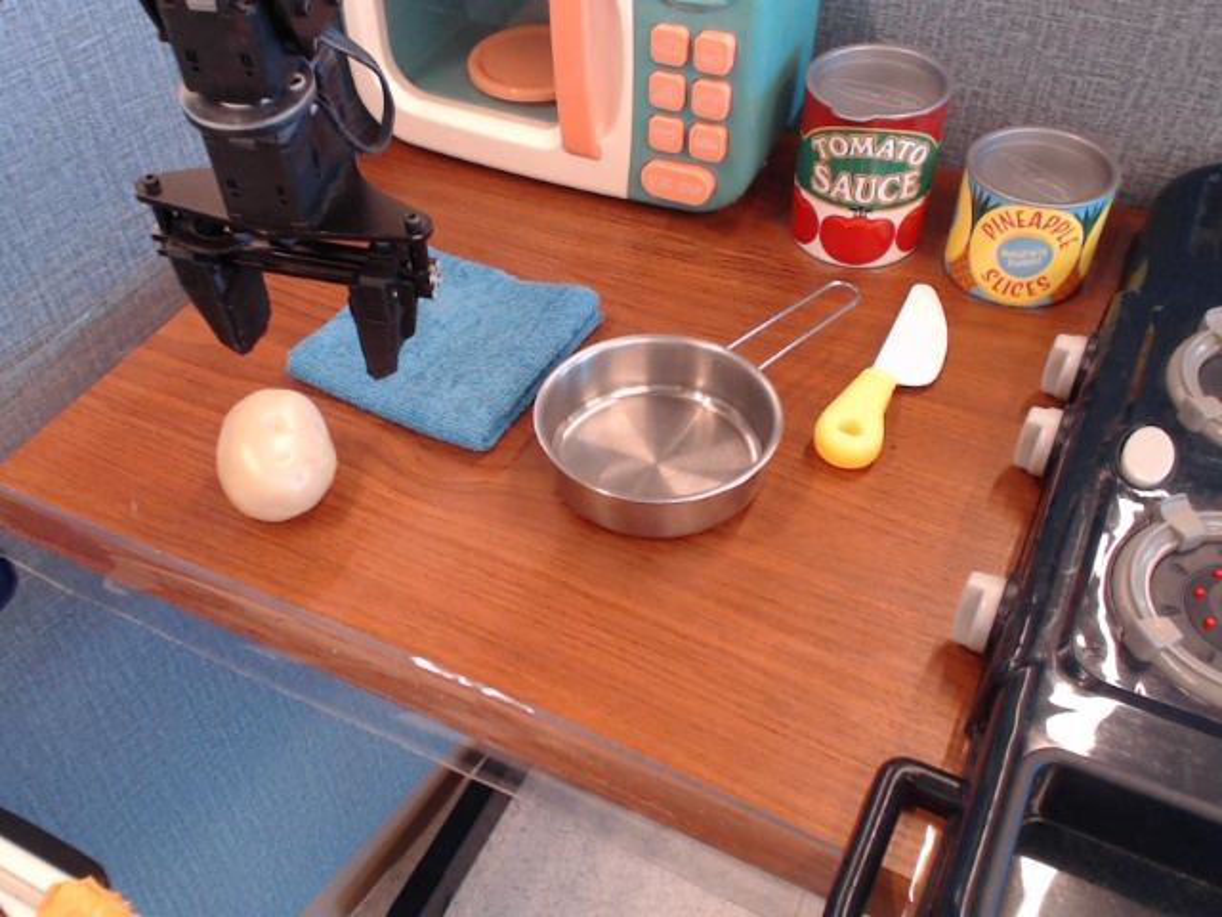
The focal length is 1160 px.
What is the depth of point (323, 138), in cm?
37.2
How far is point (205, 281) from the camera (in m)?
0.40
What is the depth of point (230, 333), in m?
0.42
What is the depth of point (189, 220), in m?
0.39
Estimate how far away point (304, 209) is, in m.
0.37
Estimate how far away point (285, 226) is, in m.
0.37
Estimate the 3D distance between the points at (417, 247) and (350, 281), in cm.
2.6
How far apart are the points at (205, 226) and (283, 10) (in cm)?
10.0
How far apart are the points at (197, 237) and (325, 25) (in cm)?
9.0
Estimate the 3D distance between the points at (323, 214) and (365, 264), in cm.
2.0
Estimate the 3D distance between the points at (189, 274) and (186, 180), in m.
0.03
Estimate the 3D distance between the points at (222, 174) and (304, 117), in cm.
3.2
